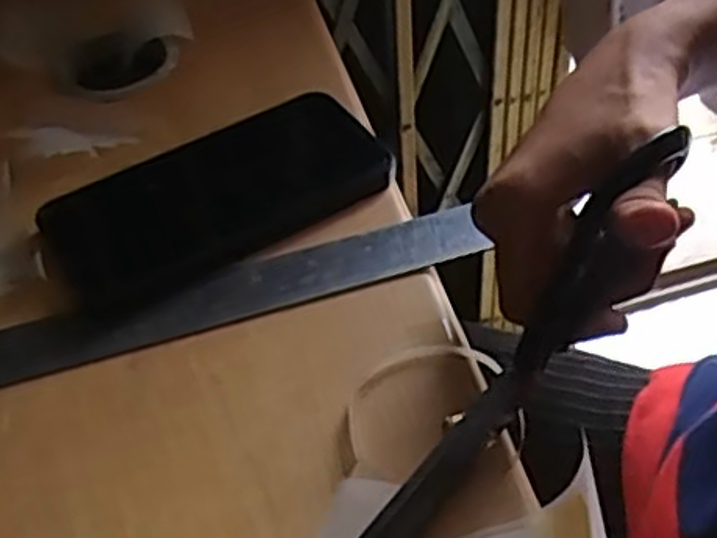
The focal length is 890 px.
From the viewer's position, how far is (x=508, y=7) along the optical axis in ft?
2.87

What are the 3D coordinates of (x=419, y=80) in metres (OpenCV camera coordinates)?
(0.063, -0.194, 0.911)

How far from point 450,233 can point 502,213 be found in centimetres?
7.2

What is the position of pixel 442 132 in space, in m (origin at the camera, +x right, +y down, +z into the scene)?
(0.092, -0.150, 0.968)

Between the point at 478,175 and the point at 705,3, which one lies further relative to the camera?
the point at 478,175

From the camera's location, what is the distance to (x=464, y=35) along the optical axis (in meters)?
0.89

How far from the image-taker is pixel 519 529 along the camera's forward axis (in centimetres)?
30.2

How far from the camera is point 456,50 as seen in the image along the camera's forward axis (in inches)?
35.36

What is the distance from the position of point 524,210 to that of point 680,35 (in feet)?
0.33

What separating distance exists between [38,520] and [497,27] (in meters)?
0.71

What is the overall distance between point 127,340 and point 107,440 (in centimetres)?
4.8

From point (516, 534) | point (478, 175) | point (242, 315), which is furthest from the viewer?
point (478, 175)

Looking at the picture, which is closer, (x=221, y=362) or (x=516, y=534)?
(x=516, y=534)

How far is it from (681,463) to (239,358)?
0.23 m

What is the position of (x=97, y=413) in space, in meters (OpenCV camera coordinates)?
(-0.101, 0.056, 0.348)

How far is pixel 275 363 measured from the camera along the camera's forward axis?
14.11 inches

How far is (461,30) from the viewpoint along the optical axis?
0.88 meters

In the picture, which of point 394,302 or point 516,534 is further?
point 394,302

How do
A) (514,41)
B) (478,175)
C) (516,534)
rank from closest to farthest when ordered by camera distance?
(516,534)
(514,41)
(478,175)

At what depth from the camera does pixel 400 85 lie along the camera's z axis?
906 millimetres

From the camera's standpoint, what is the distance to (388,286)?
38.2cm

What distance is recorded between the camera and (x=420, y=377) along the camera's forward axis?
0.35 meters

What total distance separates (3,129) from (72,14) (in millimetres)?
93
